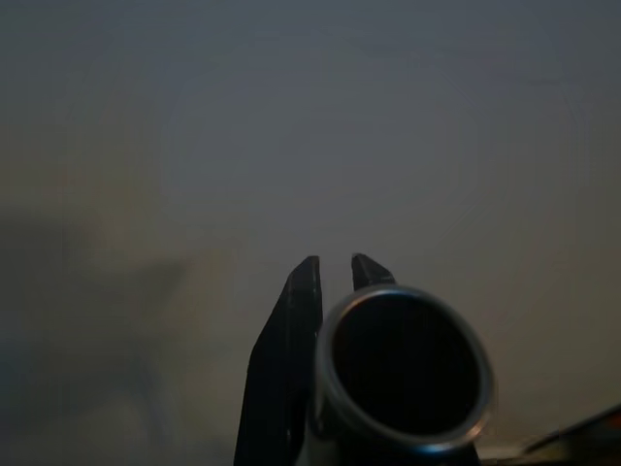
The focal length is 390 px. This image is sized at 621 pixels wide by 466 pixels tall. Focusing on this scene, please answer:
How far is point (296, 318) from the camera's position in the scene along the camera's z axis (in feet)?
0.254

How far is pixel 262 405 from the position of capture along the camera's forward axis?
0.067m

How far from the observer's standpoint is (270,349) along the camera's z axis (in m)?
0.074

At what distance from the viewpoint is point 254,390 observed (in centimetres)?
6.9

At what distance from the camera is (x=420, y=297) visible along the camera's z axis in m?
0.068

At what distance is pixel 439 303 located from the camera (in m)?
0.071

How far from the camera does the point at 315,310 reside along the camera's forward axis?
0.263ft

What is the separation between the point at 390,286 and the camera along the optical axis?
6.9 cm
